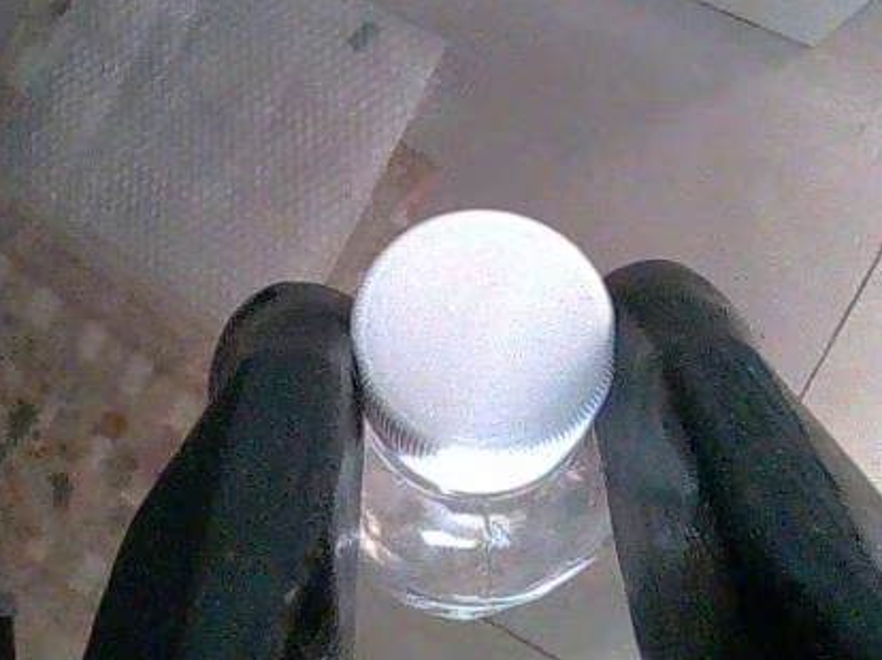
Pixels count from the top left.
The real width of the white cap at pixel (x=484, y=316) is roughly 26 millimeters.
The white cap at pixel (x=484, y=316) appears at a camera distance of 90 millimeters.
